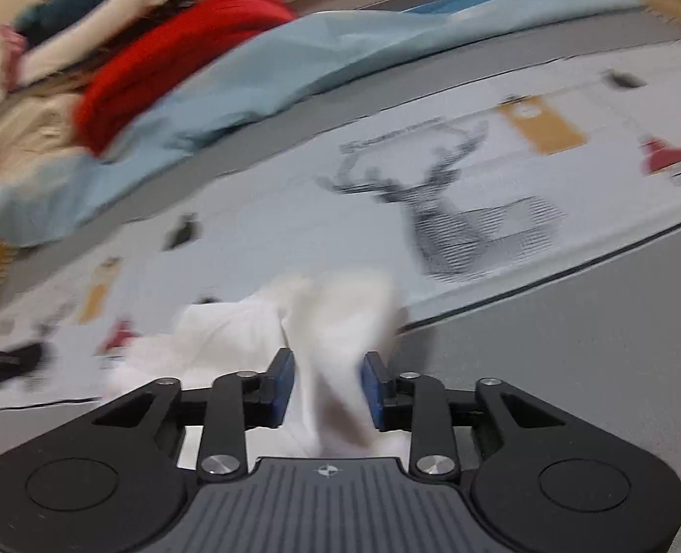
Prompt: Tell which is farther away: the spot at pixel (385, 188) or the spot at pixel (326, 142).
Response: the spot at pixel (326, 142)

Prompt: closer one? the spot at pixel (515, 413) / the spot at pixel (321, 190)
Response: the spot at pixel (515, 413)

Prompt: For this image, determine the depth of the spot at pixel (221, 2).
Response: 55.0 cm

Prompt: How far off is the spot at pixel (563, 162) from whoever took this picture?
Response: 25.9 cm

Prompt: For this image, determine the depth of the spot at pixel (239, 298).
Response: 30.1 cm

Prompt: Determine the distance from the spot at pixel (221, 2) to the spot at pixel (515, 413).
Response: 80.4 cm

